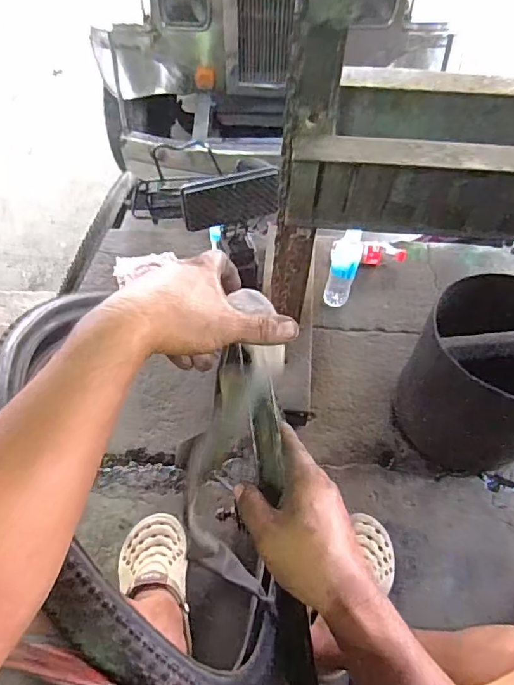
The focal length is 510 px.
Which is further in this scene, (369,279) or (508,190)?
(369,279)

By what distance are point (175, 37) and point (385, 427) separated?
202.0cm

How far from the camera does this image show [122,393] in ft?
1.172

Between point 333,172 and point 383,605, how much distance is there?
2.065 feet

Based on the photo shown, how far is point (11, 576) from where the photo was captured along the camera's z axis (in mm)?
302

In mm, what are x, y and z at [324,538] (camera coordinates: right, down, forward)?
(50, 147, 365)

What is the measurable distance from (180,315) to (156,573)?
61.3 centimetres

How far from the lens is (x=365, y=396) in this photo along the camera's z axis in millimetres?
1165

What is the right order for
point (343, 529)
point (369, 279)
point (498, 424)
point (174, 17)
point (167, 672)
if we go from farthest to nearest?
point (174, 17) → point (369, 279) → point (498, 424) → point (167, 672) → point (343, 529)

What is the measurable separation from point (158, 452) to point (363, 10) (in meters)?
2.058

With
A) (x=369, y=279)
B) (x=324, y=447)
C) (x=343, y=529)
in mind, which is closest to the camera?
(x=343, y=529)

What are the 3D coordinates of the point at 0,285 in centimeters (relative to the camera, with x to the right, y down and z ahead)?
(-121.2, -26.0, 239.6)

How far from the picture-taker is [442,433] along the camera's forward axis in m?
1.031

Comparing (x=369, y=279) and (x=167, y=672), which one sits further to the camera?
(x=369, y=279)

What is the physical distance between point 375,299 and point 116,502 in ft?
2.646

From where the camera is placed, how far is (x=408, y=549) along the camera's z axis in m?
0.946

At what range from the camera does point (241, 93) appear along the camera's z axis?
8.249ft

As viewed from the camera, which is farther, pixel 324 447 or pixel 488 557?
pixel 324 447

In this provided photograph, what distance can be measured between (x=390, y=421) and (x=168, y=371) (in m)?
0.509

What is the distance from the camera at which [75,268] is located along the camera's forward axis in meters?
1.271

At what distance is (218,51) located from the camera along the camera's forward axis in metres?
2.385

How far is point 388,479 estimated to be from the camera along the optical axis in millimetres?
1029

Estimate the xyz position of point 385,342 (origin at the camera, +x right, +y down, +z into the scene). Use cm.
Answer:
(31.4, 0.6, 126.9)
